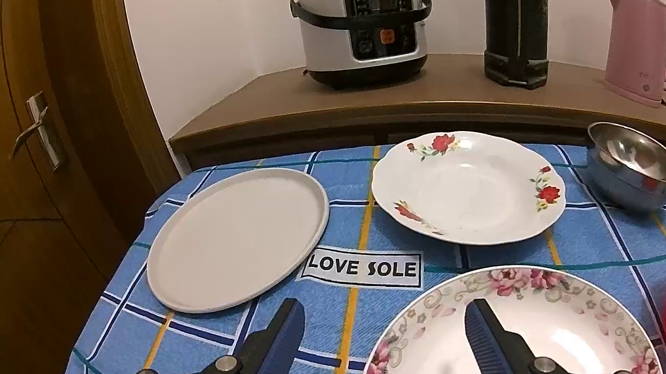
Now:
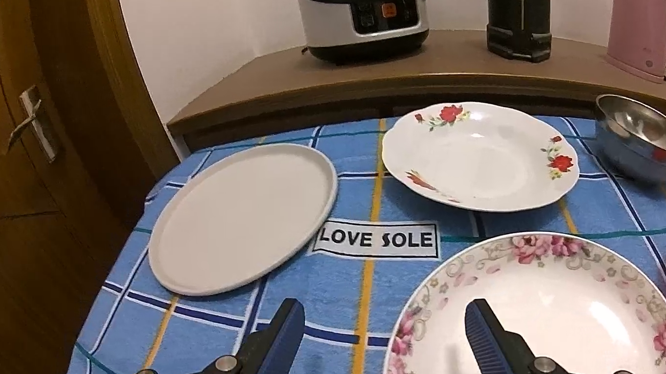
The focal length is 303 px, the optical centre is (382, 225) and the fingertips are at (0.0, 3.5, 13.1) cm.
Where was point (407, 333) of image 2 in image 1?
[383, 360]
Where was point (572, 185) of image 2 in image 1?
[558, 216]
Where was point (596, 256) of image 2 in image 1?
[575, 289]
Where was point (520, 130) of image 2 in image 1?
[510, 160]
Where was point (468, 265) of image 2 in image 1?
[446, 297]
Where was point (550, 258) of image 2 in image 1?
[529, 291]
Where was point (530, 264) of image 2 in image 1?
[509, 296]
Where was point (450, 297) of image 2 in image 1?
[428, 327]
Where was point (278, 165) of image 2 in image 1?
[273, 188]
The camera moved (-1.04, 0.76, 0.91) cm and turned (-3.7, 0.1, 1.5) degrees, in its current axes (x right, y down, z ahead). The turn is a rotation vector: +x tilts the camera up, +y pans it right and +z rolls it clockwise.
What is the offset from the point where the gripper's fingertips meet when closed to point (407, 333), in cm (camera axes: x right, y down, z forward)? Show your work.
Match in image 1: (383, 360)
Lens distortion: too large to triangulate
Estimated depth ~ 14.0 cm
Right of the camera ~ 1.2 cm
Down from the camera ~ 5.3 cm
From the fingertips = (right, down, depth) - fingertips = (1.2, 5.3, 14.0) - (0.0, 3.5, 13.1) = (1.2, 1.8, 0.9) cm
Between the fingers? no
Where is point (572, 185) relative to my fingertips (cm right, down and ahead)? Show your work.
Match in image 1: (558, 216)
Lens distortion: too large to triangulate
Estimated depth ~ 19.6 cm
Right of the camera ~ 14.4 cm
Down from the camera ~ -3.0 cm
From the fingertips = (right, down, depth) - fingertips = (14.4, -3.0, 19.6) - (0.0, 3.5, 13.1) = (14.4, -6.5, 6.5) cm
Between the fingers? no
